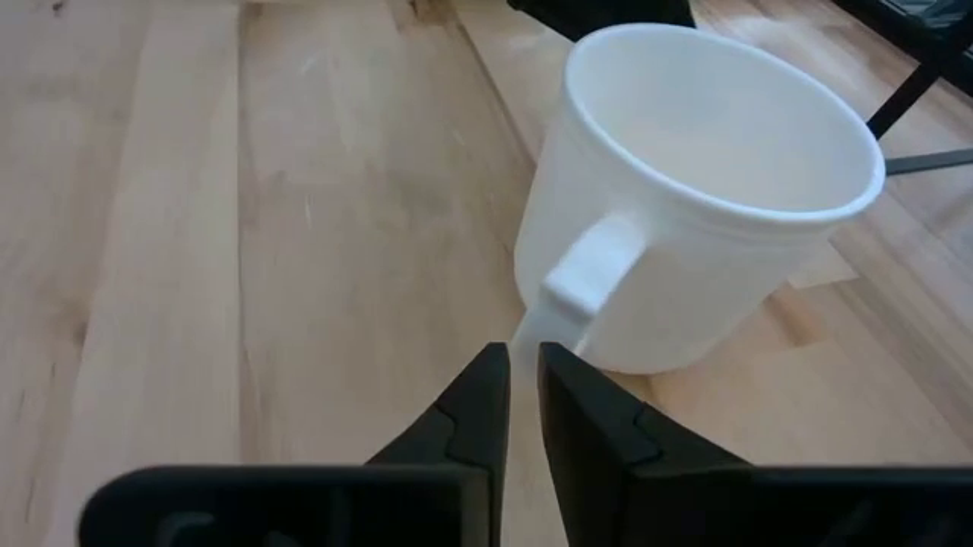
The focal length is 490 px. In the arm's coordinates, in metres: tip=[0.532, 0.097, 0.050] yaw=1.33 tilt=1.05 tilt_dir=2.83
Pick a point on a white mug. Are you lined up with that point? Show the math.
White mug: at (710, 161)
Where the gripper would land if it went straight down: (489, 457)
Error right in the picture ~ 0.073 m
Error up in the picture ~ 0.090 m
Picture right, in the arm's axes = (cos(yaw), sin(yaw)) = (cos(1.33), sin(1.33)) = (0.238, 0.971)
Picture up, in the arm's axes = (-sin(yaw), cos(yaw)) = (-0.971, 0.238)
Move = error right * picture right + error up * picture up = 0.073 * (0.238, 0.971) + 0.090 * (-0.971, 0.238) = (-0.070, 0.092) m
New position = tip + move = (0.532, 0.097) + (-0.070, 0.092) = (0.462, 0.189) m
Distance to move = sqrt((-0.070)**2 + 0.092**2) = 0.116 m
Lined up (within 0.02 m)? 0.116 >= 0.02, so no
